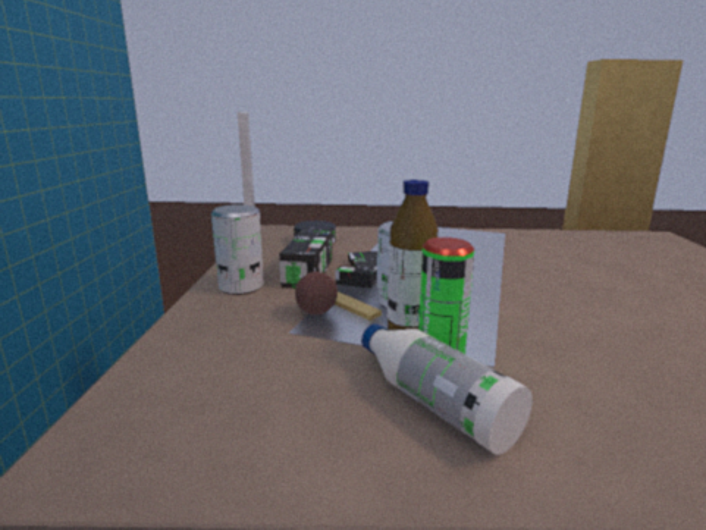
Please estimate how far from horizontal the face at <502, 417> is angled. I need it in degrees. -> approx. 89°
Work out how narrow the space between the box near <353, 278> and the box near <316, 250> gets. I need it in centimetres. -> approx. 3 cm
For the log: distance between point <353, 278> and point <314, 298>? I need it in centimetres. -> approx. 13 cm
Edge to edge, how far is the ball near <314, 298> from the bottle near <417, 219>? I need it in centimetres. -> approx. 7 cm
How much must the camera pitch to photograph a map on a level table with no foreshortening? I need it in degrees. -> approx. 70°
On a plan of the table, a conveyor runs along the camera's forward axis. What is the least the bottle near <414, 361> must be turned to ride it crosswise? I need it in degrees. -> approx. 53°
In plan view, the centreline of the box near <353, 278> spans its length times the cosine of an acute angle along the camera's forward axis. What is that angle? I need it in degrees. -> approx. 72°
